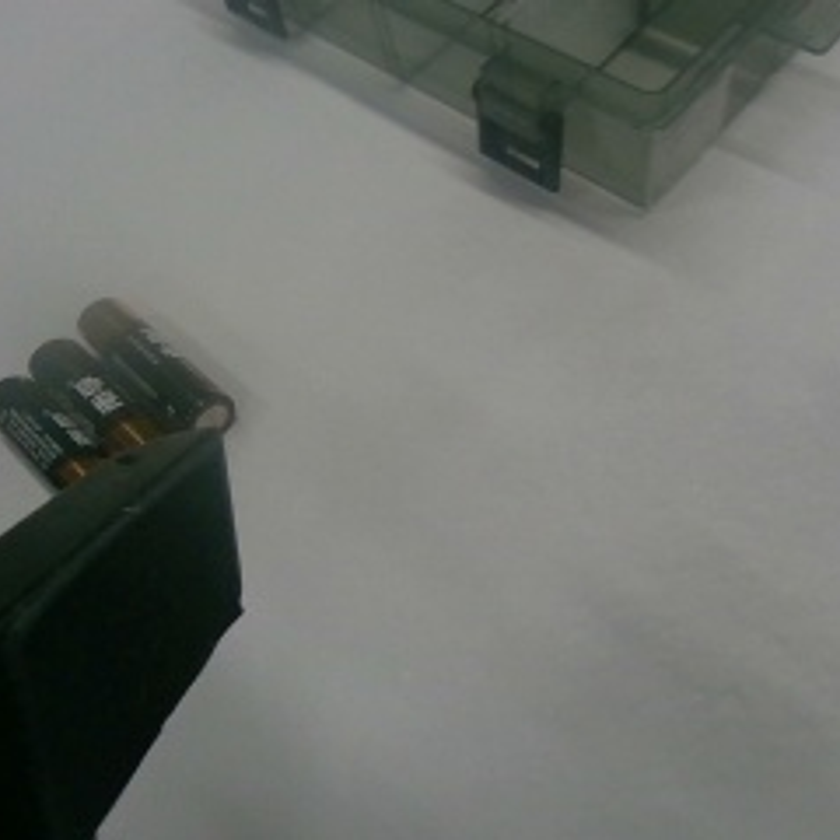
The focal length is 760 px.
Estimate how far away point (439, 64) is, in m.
0.22
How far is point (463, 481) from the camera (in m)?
0.18
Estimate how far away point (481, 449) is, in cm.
18.4
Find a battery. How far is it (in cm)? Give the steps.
Location: (57, 446)
Edge pixels: (17, 451), (62, 406)
Size in the image = √((62 - 17)² + (451 - 406)²) = 64 px
Physical size ≈ 1.4 cm
Depth = focal length × physical size / size in the image = 760 × 1.4 / 64 = 16.6 cm
